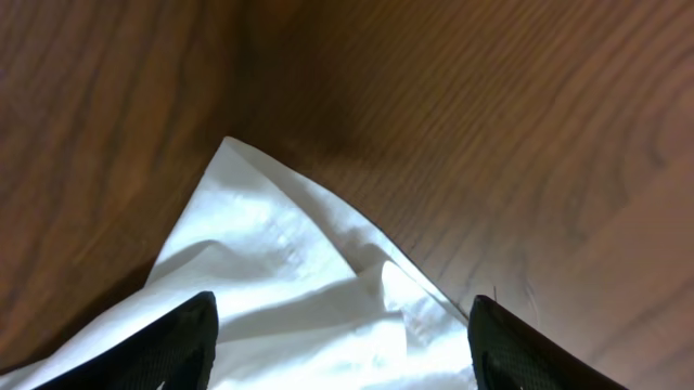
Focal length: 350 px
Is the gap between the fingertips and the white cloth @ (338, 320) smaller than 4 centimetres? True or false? false
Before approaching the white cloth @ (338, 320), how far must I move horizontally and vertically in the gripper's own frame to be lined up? left: 0.3 centimetres / down: 5.8 centimetres
